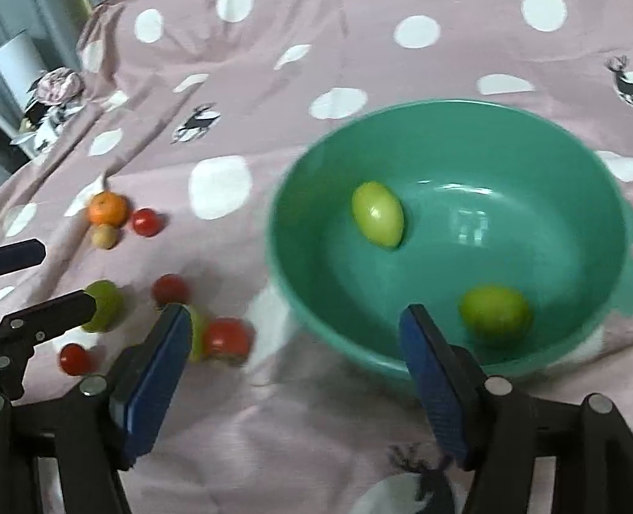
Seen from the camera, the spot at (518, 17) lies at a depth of 15.8 inches.
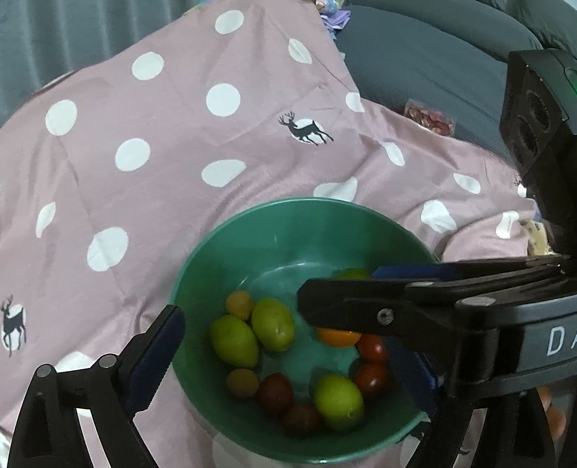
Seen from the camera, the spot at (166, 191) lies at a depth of 13.5 inches.
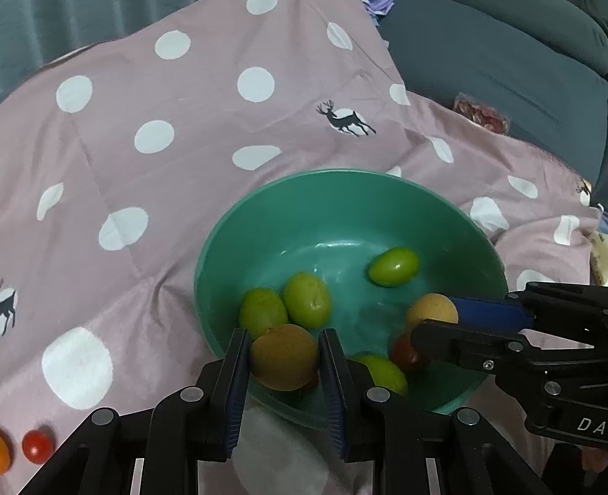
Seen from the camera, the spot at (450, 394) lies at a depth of 5.4 inches.
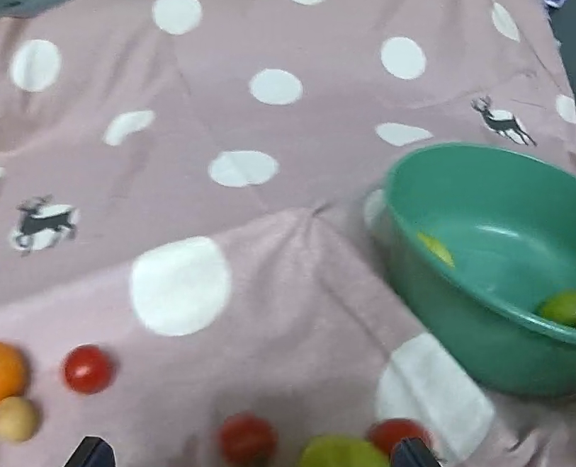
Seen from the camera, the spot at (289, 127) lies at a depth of 19.8 inches.
